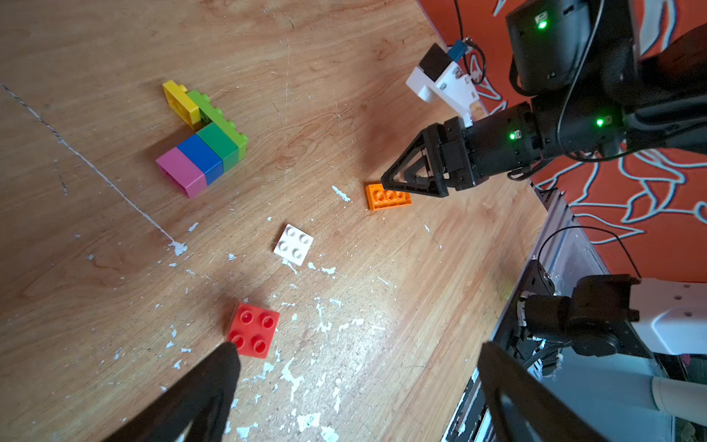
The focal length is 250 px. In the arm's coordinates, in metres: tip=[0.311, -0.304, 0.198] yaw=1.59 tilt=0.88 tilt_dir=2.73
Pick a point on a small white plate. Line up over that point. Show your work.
Small white plate: pixel (293, 245)
Going straight down, the gripper lands at: (277, 319)
Offset right in the image ≈ 0.007 m
Offset up in the image ≈ 0.069 m
Image right, in the arm's axes = (cos(yaw), sin(yaw)) = (cos(1.59), sin(1.59)) = (-0.019, 1.000)
Image up, in the arm's axes = (-sin(yaw), cos(yaw)) = (-1.000, -0.019)
Move = offset right × image right + offset up × image up = 0.007 × (-0.019, 1.000) + 0.069 × (-1.000, -0.019) = (-0.069, 0.006) m
New position = tip + move = (0.311, -0.304) + (-0.069, 0.006) = (0.242, -0.298) m
Length of the move = √((-0.069)² + 0.006²) = 0.069 m
Already lined up (within 0.02 m)? 0.069 ≥ 0.02, so no
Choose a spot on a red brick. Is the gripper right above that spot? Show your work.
Red brick: pixel (253, 330)
Going straight down, the gripper lands at: (277, 319)
Offset right in the image ≈ -0.027 m
Offset up in the image ≈ -0.001 m
Image right, in the arm's axes = (cos(yaw), sin(yaw)) = (cos(1.59), sin(1.59)) = (-0.019, 1.000)
Image up, in the arm's axes = (-sin(yaw), cos(yaw)) = (-1.000, -0.019)
Move = offset right × image right + offset up × image up = -0.027 × (-0.019, 1.000) + (-0.001) × (-1.000, -0.019) = (0.002, -0.027) m
New position = tip + move = (0.311, -0.304) + (0.002, -0.027) = (0.313, -0.331) m
Length of the move = √(0.002² + (-0.027)²) = 0.027 m
Lined up (within 0.02 m)? 0.027 ≥ 0.02, so no
